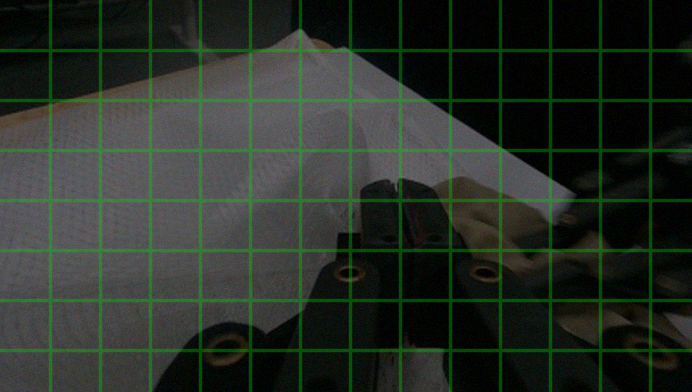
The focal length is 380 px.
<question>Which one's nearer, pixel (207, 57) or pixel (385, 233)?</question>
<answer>Of pixel (207, 57) and pixel (385, 233), the camera is closer to pixel (385, 233).</answer>
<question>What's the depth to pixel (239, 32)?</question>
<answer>From the lens, pixel (239, 32) is about 179 centimeters away.</answer>
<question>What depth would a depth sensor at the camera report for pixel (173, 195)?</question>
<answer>The distance from the camera to pixel (173, 195) is 29 centimeters.</answer>
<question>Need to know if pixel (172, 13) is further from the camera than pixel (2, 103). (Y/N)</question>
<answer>Y.</answer>
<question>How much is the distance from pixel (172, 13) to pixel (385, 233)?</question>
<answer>A straight line from pixel (172, 13) to pixel (385, 233) would be 205 centimeters long.</answer>
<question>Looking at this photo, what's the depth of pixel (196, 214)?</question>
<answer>The picture puts pixel (196, 214) at a depth of 28 centimeters.</answer>
